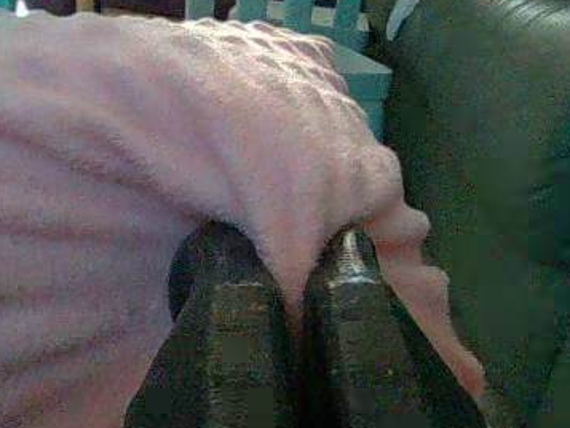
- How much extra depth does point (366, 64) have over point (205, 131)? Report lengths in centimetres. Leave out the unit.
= 93.7
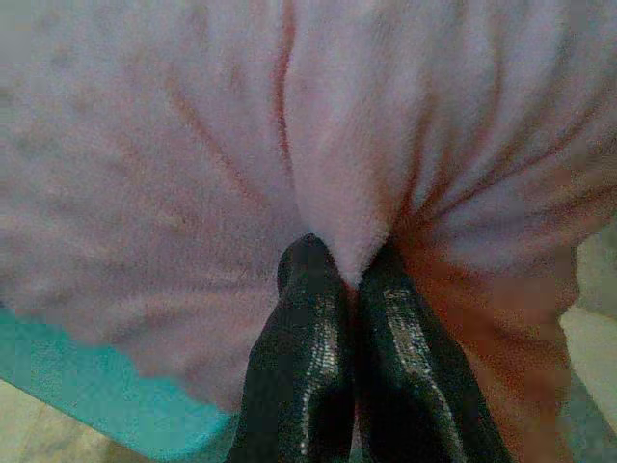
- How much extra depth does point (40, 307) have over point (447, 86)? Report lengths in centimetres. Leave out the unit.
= 3.7
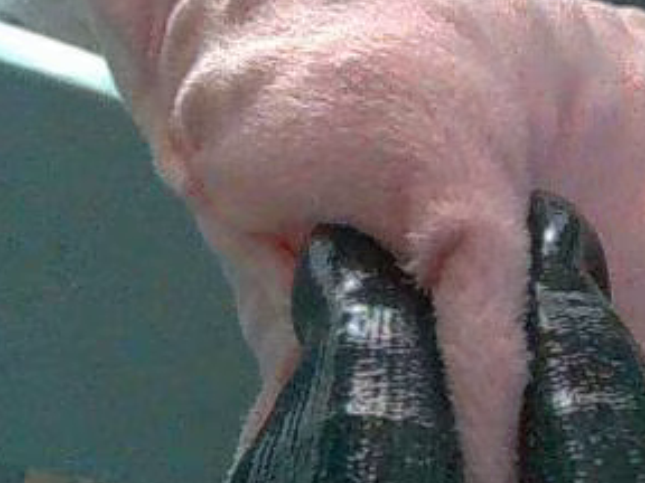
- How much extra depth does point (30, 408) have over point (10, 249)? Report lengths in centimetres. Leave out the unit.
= 5.5
